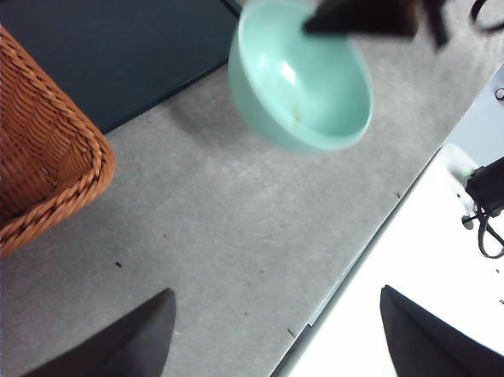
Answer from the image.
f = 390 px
The axial distance from the jaws to the bowl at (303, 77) is 29.2 centimetres.
The lateral correction needed for the bowl is to the right.
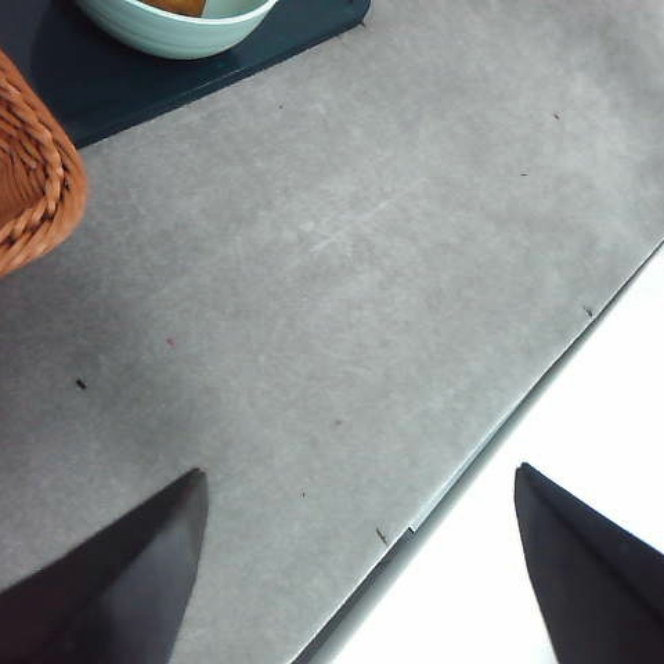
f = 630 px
The axial distance from the jaws to the bowl at (180, 21) is 23.4 centimetres.
The lateral correction needed for the bowl at (180, 21) is to the left.
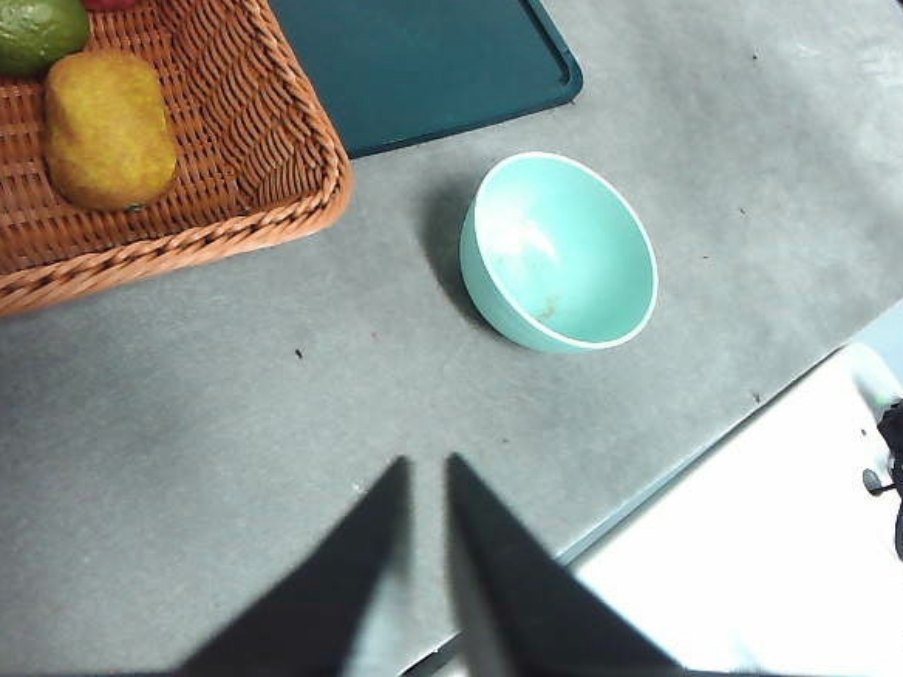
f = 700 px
The axial distance from the jaws to the woven wicker basket at (258, 190) is 25.2 centimetres.
The lateral correction needed for the woven wicker basket at (258, 190) is to the left.
